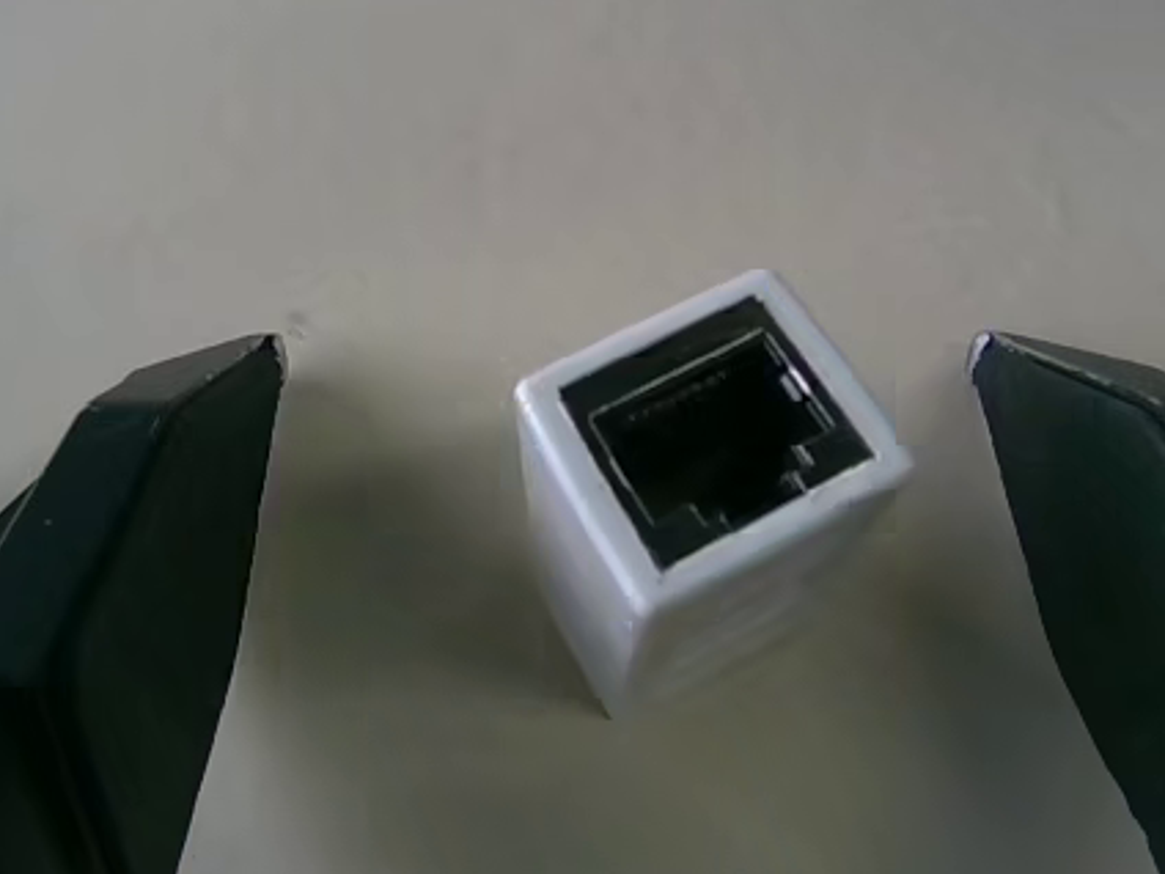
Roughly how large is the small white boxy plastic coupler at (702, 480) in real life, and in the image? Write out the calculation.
True span ~ 2.9 cm
Endpoints: (540, 566), (866, 395)
Span in the image = sqrt((866 - 540)**2 + (566 - 395)**2) = 368 px
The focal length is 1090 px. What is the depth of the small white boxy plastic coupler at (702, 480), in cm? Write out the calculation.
Depth = focal length * true span / span in the image = 1090 * 2.9 / 368 = 8.6 cm
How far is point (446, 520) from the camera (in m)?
0.10
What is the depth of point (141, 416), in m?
0.07
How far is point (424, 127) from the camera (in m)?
0.12
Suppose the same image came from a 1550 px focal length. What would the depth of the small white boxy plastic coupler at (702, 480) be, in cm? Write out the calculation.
Depth = focal length * true span / span in the image = 1550 * 2.9 / 368 = 12.2 cm
